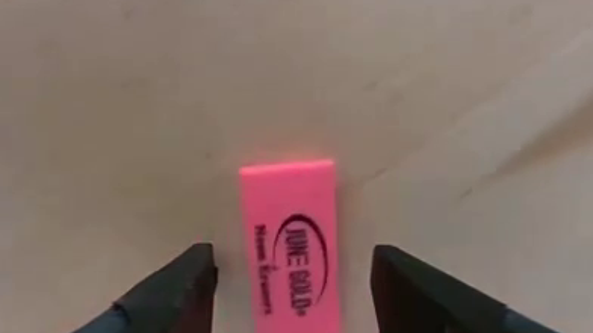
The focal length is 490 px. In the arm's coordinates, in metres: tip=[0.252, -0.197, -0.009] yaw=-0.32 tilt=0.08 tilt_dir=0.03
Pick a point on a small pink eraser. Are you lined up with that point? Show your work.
Small pink eraser: at (292, 256)
Where the gripper would land: (302, 269)
Offset right in the image: about -0.002 m
Offset up in the image: about 0.003 m
Image right, in the arm's axes = (cos(yaw), sin(yaw)) = (cos(-0.32), sin(-0.32)) = (0.949, -0.315)
Image up, in the arm's axes = (-sin(yaw), cos(yaw)) = (0.315, 0.949)
Move = offset right * image right + offset up * image up = -0.002 * (0.949, -0.315) + 0.003 * (0.315, 0.949) = (-0.001, 0.003) m
Target = tip + move = (0.252, -0.197) + (-0.001, 0.003) = (0.251, -0.194) m
Distance to move = sqrt((-0.001)^2 + 0.003^2) = 0.003 m
Lined up (within 0.02 m)? 0.003 < 0.02, so yes
